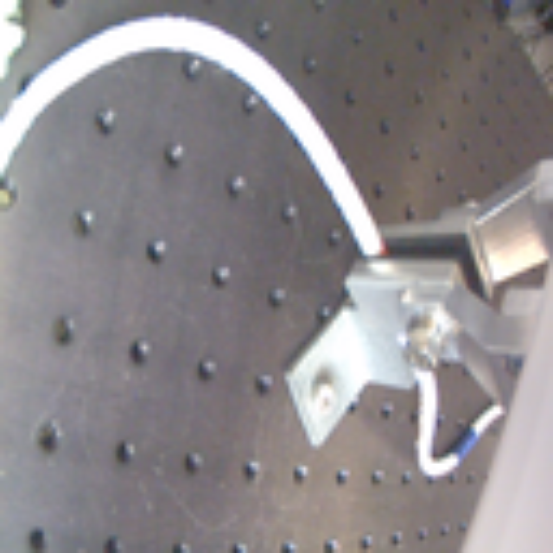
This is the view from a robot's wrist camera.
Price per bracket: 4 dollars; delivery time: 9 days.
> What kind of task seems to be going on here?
Handling or assembling a cable
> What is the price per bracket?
The price per bracket is 4 dollars.
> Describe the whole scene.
A thick white cable arches over a dark metal surface covered in a regular grid of holes. It leads to a silvery metal bracket with an angled tab, where a thinner white wire with a blue section loops below. Parts of other metallic and pale objects come in from the right edge.
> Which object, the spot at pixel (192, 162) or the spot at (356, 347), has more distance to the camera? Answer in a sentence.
Between the spot at pixel (192, 162) and the spot at (356, 347), the one lying at greater depth is the spot at (356, 347).
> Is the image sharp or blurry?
Blurry
